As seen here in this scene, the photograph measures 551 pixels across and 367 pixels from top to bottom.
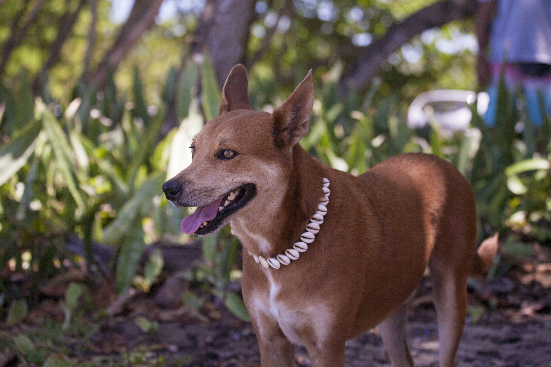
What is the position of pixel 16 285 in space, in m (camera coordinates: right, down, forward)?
(-1.89, 0.74, 3.62)

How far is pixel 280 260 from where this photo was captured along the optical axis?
204 cm

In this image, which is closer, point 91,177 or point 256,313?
point 256,313

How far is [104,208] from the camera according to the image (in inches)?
175

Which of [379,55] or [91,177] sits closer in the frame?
[91,177]

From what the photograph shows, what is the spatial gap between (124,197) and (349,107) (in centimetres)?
313

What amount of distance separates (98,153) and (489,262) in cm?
332

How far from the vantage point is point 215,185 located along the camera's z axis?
2012 mm

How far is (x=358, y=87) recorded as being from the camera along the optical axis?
925 centimetres

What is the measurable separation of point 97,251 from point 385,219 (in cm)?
246

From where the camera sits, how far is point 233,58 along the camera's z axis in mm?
5883

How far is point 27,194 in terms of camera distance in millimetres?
3691

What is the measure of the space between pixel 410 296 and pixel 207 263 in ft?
5.73

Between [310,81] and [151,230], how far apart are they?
343 centimetres

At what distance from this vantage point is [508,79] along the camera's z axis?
233 inches

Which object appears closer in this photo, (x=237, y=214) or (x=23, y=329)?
(x=237, y=214)

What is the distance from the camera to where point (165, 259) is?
13.3 ft

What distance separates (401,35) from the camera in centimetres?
917

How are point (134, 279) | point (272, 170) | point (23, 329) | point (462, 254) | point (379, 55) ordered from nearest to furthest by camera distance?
point (272, 170) → point (462, 254) → point (23, 329) → point (134, 279) → point (379, 55)

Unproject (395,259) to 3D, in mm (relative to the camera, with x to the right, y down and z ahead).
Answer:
(551, 346, 2275)

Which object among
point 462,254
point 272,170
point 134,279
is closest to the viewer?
point 272,170

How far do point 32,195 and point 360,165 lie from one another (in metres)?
2.67

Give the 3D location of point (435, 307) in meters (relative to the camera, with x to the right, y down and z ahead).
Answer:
(0.88, 0.68, 2.73)
